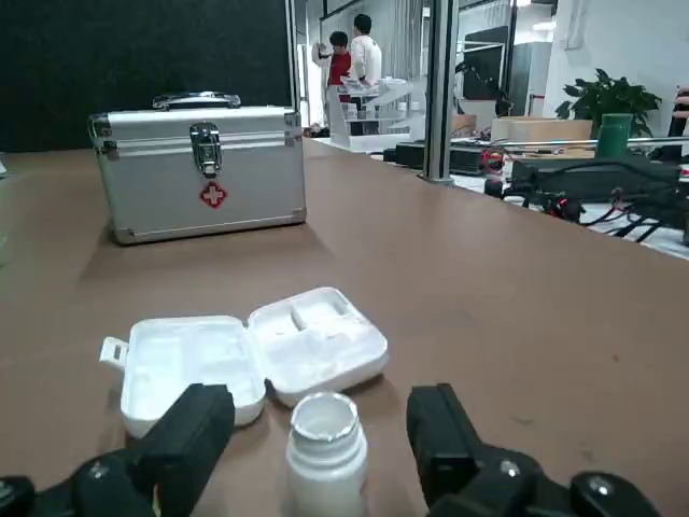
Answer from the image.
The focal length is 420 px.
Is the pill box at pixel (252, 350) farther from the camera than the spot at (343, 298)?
No
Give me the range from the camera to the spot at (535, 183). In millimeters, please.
696 mm
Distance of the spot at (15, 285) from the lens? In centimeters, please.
42.3 cm
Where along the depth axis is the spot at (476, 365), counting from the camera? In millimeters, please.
281 mm
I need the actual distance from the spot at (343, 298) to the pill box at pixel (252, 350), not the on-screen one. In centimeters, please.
8.0 cm
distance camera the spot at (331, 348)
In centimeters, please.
26.5 cm
